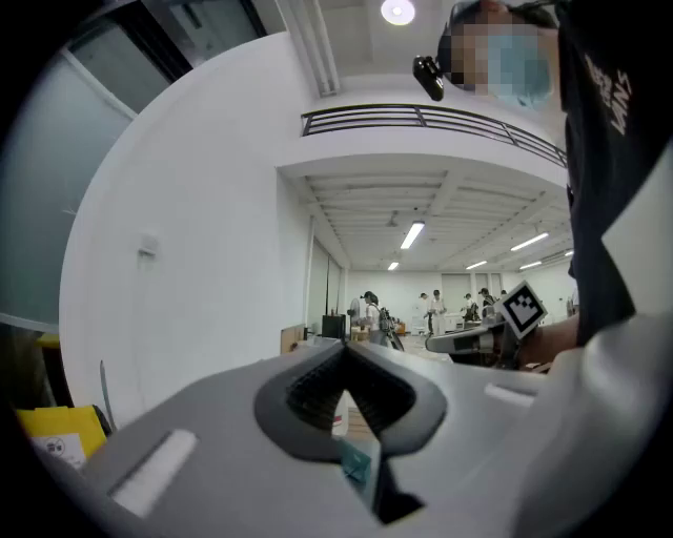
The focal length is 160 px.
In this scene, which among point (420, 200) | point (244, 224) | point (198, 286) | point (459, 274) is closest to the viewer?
point (198, 286)

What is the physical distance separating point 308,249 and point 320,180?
3.484ft

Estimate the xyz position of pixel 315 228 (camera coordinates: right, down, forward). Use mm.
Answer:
(-433, -756, 3103)

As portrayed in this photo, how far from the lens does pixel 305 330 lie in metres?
2.059

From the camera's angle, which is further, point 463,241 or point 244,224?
point 463,241

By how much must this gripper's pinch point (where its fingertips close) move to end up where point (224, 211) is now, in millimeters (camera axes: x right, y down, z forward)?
(-786, -429, 814)

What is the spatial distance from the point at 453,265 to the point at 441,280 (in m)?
0.634

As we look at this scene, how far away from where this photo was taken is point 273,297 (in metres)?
1.539

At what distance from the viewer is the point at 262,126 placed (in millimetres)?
1158

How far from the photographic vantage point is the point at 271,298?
1498mm

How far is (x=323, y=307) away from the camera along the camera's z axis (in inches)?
155.12

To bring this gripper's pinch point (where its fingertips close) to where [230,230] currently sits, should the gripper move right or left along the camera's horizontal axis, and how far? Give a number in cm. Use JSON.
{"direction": "left", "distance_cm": 77.0}

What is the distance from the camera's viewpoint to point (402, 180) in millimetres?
1891

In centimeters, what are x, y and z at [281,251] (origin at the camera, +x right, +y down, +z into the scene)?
(-62.4, -16.2, 169.5)

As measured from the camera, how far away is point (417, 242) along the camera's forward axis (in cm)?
389.5

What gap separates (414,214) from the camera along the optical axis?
105.92 inches

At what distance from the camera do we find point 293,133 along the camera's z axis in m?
1.778

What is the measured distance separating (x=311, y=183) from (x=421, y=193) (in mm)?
1631

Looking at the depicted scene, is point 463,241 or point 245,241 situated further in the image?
point 463,241

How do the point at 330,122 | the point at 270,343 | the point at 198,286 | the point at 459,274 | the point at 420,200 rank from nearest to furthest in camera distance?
the point at 198,286 < the point at 270,343 < the point at 330,122 < the point at 420,200 < the point at 459,274

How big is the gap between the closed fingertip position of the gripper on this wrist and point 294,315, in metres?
2.060

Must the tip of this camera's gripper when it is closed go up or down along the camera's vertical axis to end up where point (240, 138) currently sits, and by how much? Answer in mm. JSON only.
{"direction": "up", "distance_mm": 1077}

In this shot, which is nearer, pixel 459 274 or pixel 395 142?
pixel 395 142

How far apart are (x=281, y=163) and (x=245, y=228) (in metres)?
0.891

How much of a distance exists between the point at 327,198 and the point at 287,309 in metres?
1.809

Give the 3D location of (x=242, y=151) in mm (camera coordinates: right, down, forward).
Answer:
(-764, -921, 994)

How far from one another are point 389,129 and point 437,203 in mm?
1336
